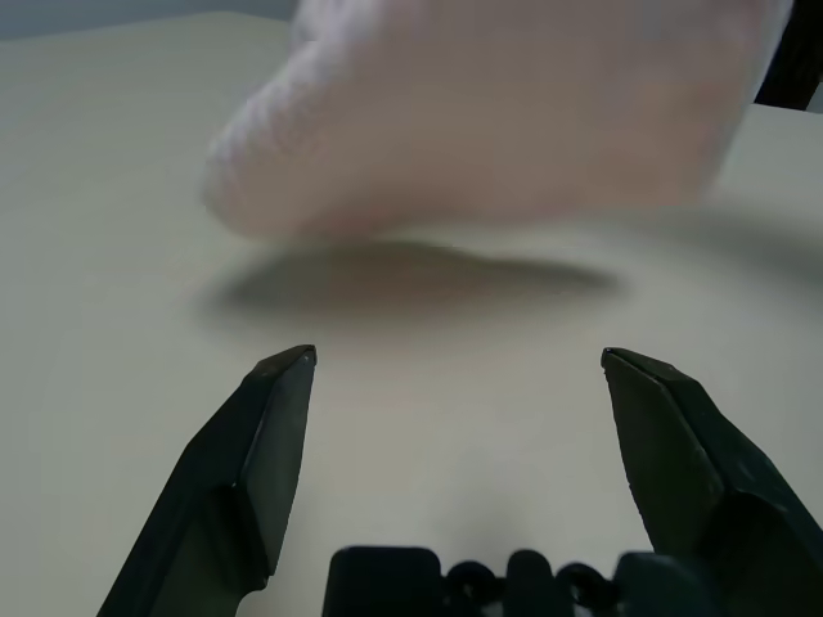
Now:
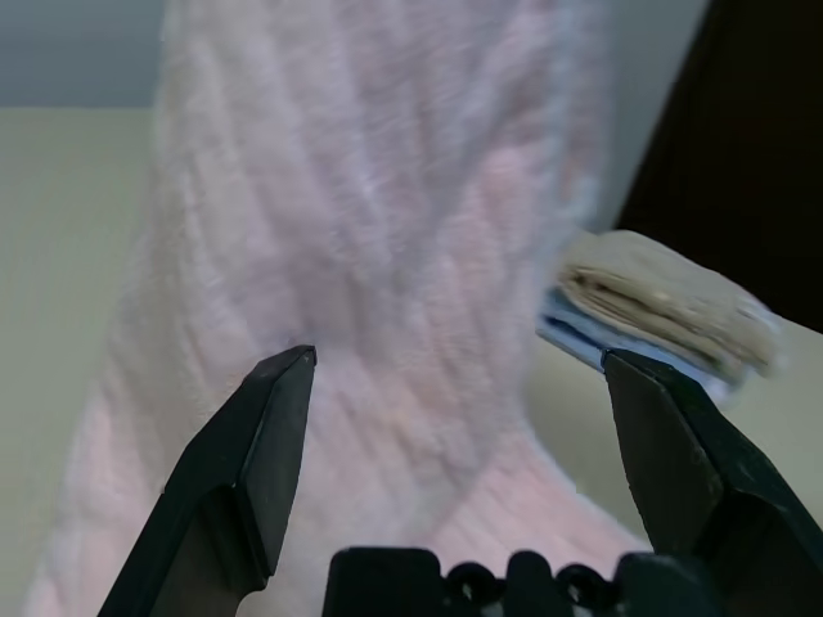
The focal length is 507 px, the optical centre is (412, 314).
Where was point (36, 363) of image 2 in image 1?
[84, 220]
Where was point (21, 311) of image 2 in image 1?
[47, 194]
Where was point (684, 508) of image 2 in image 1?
on the gripper
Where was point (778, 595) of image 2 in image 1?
on the gripper
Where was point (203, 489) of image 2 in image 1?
on the gripper
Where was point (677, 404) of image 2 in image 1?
on the gripper
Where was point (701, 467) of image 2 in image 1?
on the gripper
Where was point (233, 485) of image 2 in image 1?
on the gripper
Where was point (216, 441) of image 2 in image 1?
on the gripper
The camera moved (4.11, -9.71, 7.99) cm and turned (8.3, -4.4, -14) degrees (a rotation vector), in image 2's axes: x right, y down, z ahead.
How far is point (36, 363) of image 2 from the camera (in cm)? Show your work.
Same point in image 1: (84, 220)
Lens distortion: small
Without the rotation = (84, 220) rotated by (-8.3, 4.4, 14) degrees = (165, 230)
Disparity in y = 230 - 363 = -133 px
Pixels from centre = 230 - 314 = -84 px
Depth = (focal length * move down - pixels from centre * move ahead) / disparity = (507 * (-9.71) - (-84) * 7.99) / (-133) = (-4922.97 - (-671.16)) / (-133) = -4251.81 / (-133) = 32.0 cm
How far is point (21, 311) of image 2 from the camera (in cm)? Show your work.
Same point in image 1: (47, 194)
Lens distortion: small
Without the rotation = (47, 194) rotated by (-8.3, 4.4, 14) degrees = (141, 200)
Disparity in x = 141 - 21 = 120 px
Pixels from centre = 141 - 412 = -271 px
Depth = (focal length * move right - pixels from centre * move ahead) / disparity = (507 * 4.11 - (-271) * 7.99) / 120 = (2083.77 - (-2165.29)) / 120 = 4249.06 / 120 = 35.4 cm
